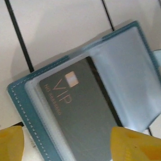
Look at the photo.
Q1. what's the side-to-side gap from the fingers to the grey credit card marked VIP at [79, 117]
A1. Right 11 millimetres.

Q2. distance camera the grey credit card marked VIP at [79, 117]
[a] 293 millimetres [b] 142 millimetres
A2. [b] 142 millimetres

